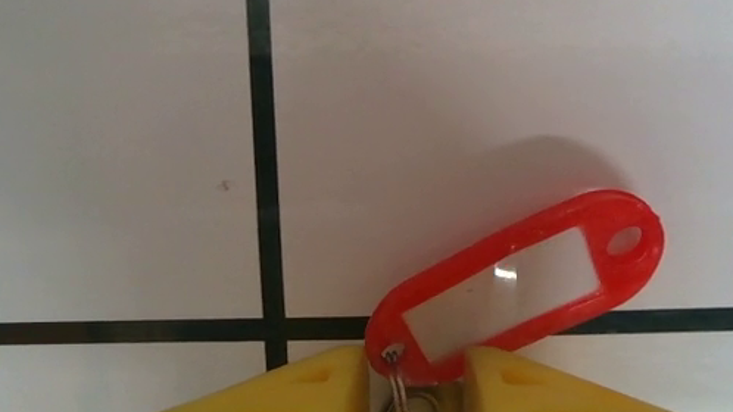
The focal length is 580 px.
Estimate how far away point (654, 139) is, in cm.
9.3
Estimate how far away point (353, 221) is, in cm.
9.6
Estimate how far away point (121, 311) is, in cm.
9.9
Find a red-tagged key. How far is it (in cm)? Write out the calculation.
Pixel: (611, 230)
Edge pixels: (490, 236), (536, 340)
Size in pixels = sqrt((536 - 490)^2 + (340 - 236)^2) = 114 px
Real size: about 1.9 cm
Depth = focal length * real size / size in pixels = 580 * 1.9 / 114 = 9.7 cm
